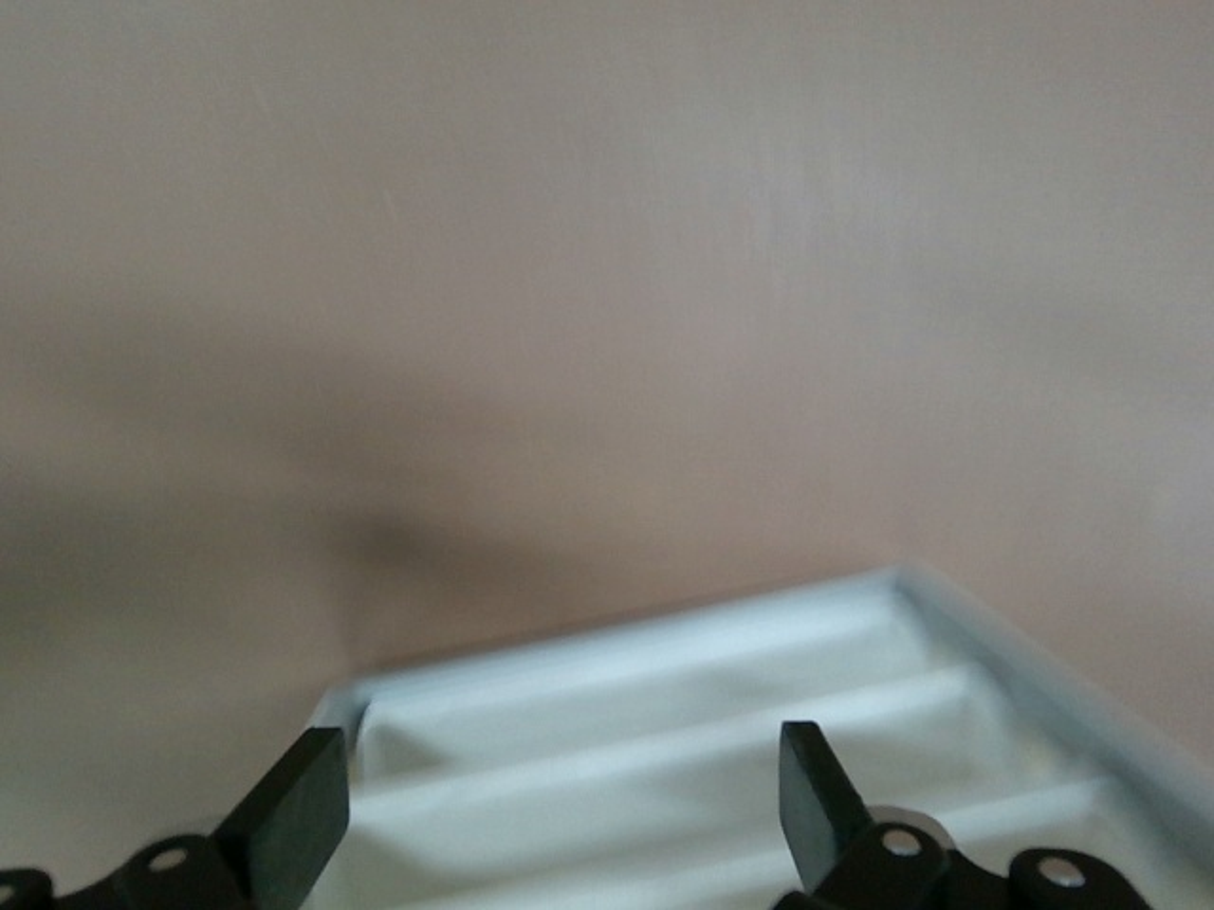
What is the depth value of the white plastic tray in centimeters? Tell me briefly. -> 26.8 centimetres, roughly.
